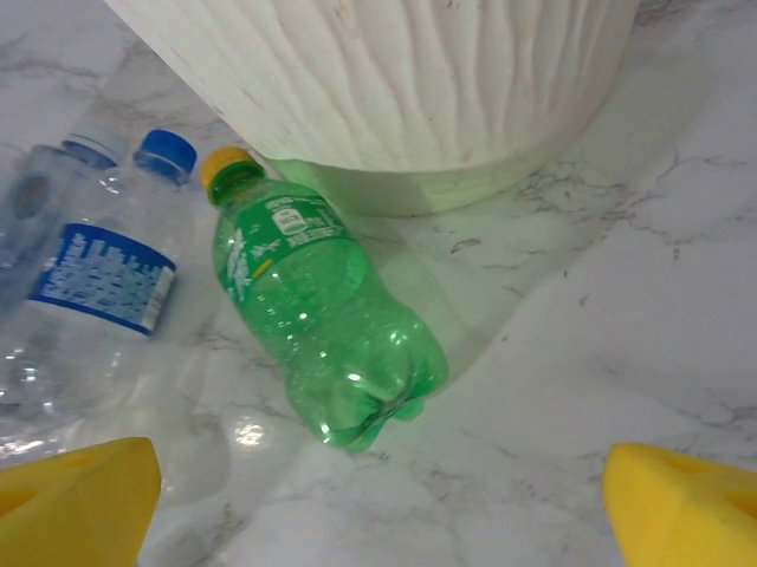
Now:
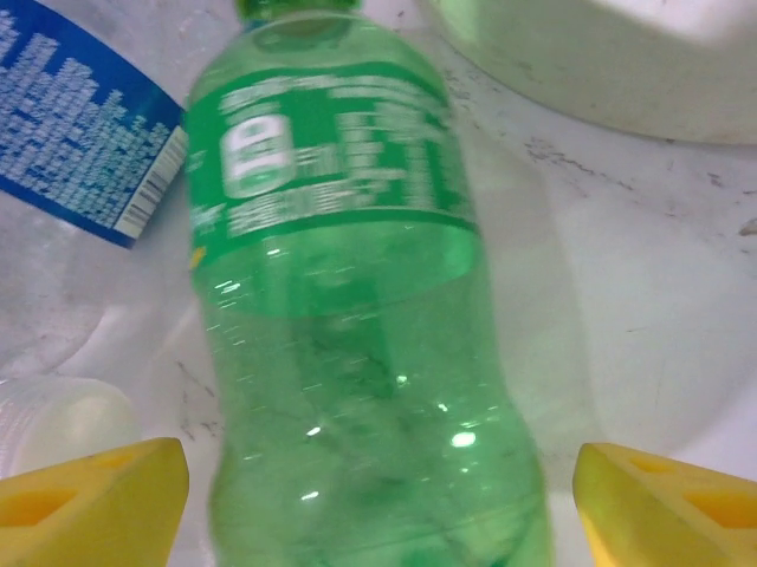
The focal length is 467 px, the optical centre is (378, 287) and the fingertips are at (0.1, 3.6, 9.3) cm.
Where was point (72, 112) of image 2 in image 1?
[114, 270]
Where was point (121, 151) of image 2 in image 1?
[139, 284]
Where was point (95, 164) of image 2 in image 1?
[127, 293]
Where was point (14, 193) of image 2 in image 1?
[93, 313]
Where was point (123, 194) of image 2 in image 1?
[142, 305]
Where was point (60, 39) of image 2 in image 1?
[104, 239]
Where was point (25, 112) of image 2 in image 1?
[94, 275]
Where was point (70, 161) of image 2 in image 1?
[116, 293]
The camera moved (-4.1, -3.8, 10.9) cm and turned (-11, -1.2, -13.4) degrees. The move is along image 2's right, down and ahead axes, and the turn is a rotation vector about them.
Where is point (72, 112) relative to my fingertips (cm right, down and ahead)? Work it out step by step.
In image 1: (114, 270)
Lens distortion: small
With the camera's turn undone = (114, 270) rotated by (11, 1.2, 13.4) degrees = (139, 118)
Shift in x = 139 - 72 = 67 px
Pixels from centre = 139 - 378 = -239 px
Depth = (focal length * move right - pixels from centre * move ahead) / shift = (467 * (-4.1) - (-239) * 10.9) / 67 = (-1914.7 - (-2605.1)) / 67 = 690.4 / 67 = 10.3 cm
Right of the camera = (x - centre x) * depth / focal length = (72 - 378) * 10.3 / 467 = -6.7 cm
Down from the camera = (y - centre y) * depth / focal length = (112 - 287) * 10.3 / 467 = -3.9 cm
From the fingertips = (right, down, depth) - fingertips = (-6.7, -3.9, 10.3) - (0.1, 3.6, 9.3) = (-6.8, -7.5, 1.0) cm
Between the fingers? no
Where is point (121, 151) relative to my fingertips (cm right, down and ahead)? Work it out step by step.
In image 1: (139, 284)
Lens distortion: small
With the camera's turn undone = (139, 284) rotated by (11, 1.2, 13.4) degrees = (162, 138)
Shift in x = 162 - 121 = 41 px
Pixels from centre = 162 - 378 = -216 px
Depth = (focal length * move right - pixels from centre * move ahead) / shift = (467 * (-4.1) - (-216) * 10.9) / 41 = (-1914.7 - (-2354.4)) / 41 = 439.7 / 41 = 10.7 cm
Right of the camera = (x - centre x) * depth / focal length = (121 - 378) * 10.7 / 467 = -5.9 cm
Down from the camera = (y - centre y) * depth / focal length = (151 - 287) * 10.7 / 467 = -3.1 cm
From the fingertips = (right, down, depth) - fingertips = (-5.9, -3.1, 10.7) - (0.1, 3.6, 9.3) = (-6.0, -6.7, 1.4) cm
Between the fingers? no
